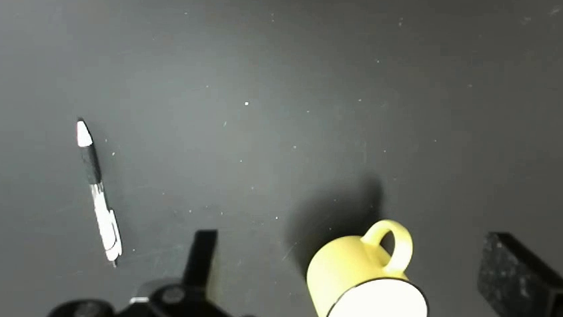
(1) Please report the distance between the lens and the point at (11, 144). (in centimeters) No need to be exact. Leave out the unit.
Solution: 39
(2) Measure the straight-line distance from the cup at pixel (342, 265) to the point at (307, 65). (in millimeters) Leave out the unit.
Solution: 178
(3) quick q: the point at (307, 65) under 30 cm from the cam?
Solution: nope
